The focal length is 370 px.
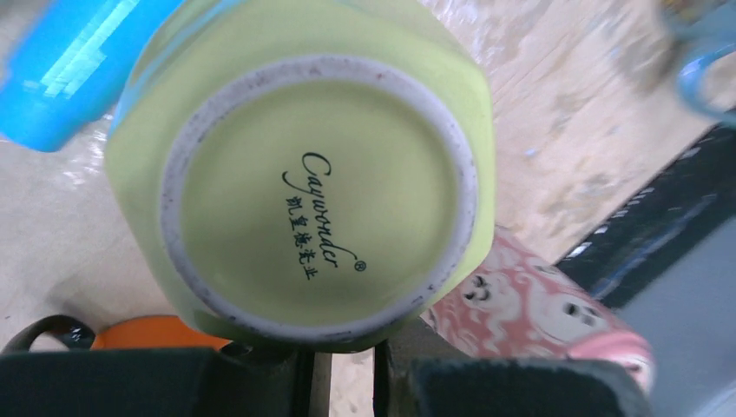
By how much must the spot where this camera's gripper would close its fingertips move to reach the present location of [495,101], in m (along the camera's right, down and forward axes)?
(0.079, -0.089, 0.068)

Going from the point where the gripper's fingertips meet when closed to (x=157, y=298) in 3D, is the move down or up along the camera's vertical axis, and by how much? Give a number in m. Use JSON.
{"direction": "down", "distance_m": 0.023}

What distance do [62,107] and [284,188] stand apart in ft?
0.38

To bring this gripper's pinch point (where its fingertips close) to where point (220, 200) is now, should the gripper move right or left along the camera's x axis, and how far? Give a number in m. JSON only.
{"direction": "left", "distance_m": 0.018}

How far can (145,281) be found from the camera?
19.5 centimetres

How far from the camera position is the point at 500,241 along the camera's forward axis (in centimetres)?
22.0

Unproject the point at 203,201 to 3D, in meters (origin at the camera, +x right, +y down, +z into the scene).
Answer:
(-0.029, -0.002, 0.062)

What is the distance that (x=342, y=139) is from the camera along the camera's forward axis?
0.06 m

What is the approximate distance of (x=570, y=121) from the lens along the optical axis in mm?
242

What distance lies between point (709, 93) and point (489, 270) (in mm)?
234

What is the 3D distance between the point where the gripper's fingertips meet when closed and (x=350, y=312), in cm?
7.5

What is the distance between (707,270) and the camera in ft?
1.25

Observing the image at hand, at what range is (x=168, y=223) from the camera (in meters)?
0.06

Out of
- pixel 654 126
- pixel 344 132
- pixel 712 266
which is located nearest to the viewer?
pixel 344 132

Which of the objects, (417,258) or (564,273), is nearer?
(417,258)

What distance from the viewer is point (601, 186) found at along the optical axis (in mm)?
281

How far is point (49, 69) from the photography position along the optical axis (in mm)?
122

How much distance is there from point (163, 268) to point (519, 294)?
160 millimetres

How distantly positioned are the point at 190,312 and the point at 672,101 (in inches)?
13.02

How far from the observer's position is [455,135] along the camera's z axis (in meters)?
0.06

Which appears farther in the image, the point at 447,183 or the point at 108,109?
the point at 108,109

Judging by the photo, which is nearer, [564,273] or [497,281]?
[497,281]

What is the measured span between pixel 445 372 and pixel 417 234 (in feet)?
0.13

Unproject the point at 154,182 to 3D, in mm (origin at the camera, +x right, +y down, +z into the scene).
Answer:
(-36, -5, 60)

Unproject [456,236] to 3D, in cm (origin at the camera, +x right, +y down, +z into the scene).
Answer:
(1.5, 0.5, 7.0)

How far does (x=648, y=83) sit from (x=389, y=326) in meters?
0.28

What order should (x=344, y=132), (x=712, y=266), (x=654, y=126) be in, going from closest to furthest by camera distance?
1. (x=344, y=132)
2. (x=654, y=126)
3. (x=712, y=266)
